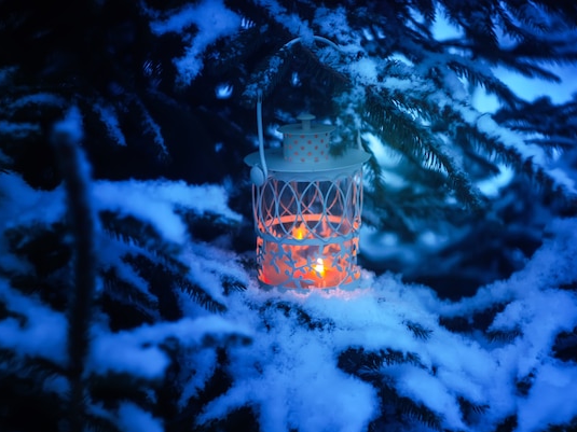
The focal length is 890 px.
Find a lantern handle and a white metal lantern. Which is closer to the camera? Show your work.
Lantern handle: at (261, 147), depth ≈ 66.6 cm
White metal lantern: at (307, 208), depth ≈ 74.4 cm
Depths: 66.6 < 74.4
Closer to the camera: lantern handle
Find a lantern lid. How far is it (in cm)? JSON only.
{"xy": [303, 167], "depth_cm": 66.9}
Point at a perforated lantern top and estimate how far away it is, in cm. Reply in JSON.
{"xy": [306, 151], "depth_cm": 67.3}
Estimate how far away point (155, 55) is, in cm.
66.6
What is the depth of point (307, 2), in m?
0.678
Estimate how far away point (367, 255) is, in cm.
82.9
